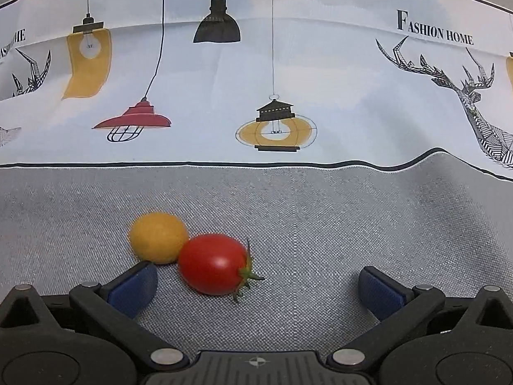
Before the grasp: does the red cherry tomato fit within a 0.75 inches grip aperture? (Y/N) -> N.
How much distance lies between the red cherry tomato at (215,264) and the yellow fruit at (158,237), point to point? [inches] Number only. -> 1.3
